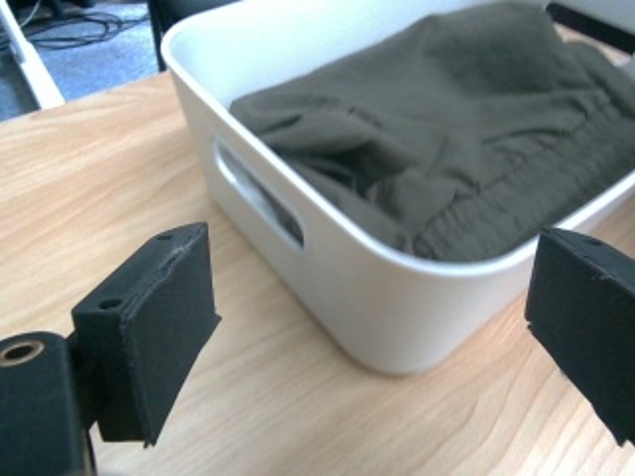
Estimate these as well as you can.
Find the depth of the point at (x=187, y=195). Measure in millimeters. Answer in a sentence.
The camera sees the point at (x=187, y=195) at a depth of 273 mm.
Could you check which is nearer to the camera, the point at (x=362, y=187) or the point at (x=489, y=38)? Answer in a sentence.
In the depth comparison of the point at (x=362, y=187) and the point at (x=489, y=38), the closer one is the point at (x=362, y=187).
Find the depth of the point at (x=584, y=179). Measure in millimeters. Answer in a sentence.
Looking through the camera, the point at (x=584, y=179) is about 242 mm away.
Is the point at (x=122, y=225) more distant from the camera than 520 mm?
Nope.
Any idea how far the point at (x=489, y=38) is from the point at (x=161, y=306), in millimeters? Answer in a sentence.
The distance separating the point at (x=489, y=38) and the point at (x=161, y=306) is roughly 300 mm.
